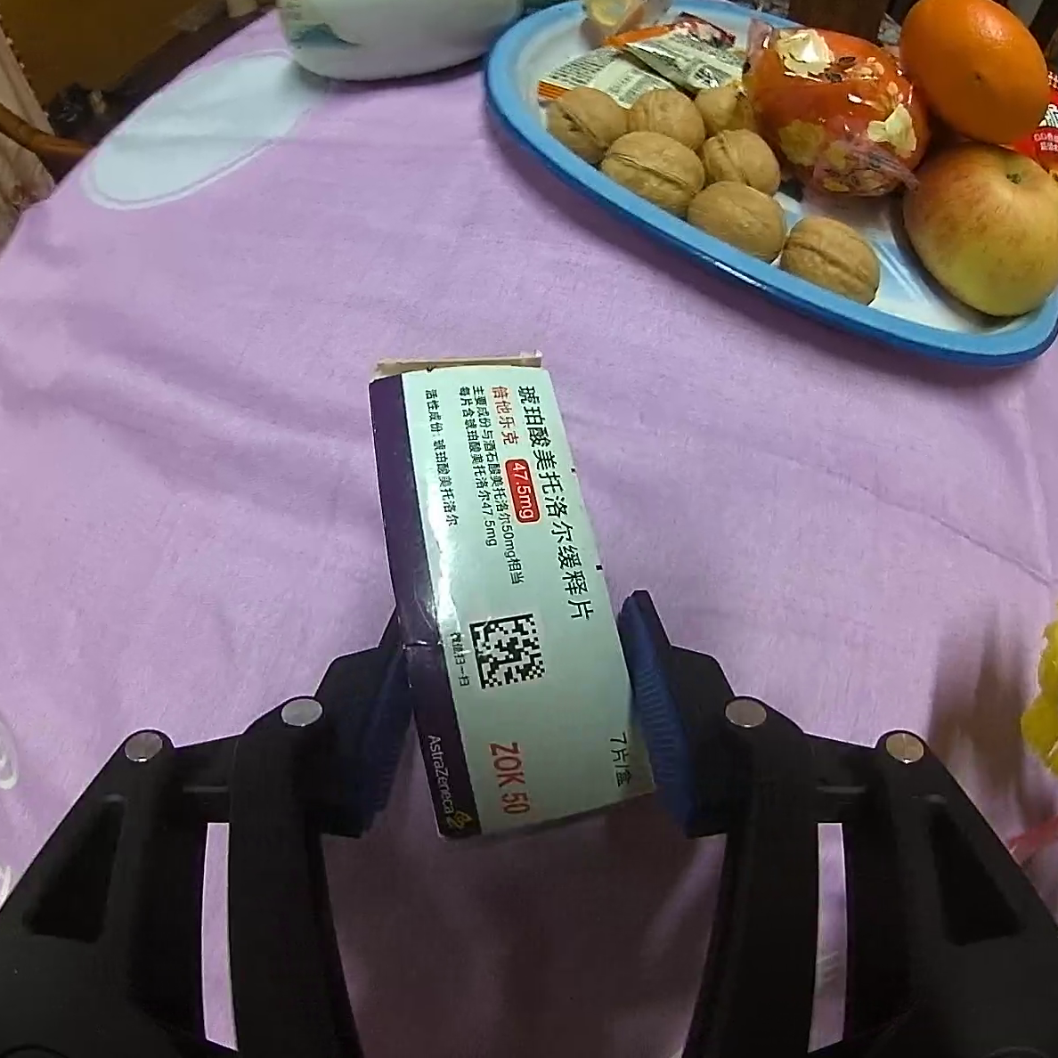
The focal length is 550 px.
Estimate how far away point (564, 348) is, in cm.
15.8
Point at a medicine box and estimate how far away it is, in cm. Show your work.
Location: (498, 577)
Endpoints: (397, 608), (601, 566)
Apparent size = √((601 - 397)² + (608 - 566)²) = 208 px
Physical size ≈ 4.1 cm
Distance = focal length · physical size / apparent size = 550 · 4.1 / 208 = 10.8 cm
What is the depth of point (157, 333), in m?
0.161
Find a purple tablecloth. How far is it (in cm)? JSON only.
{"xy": [168, 435], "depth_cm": 14.5}
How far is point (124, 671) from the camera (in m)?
0.116
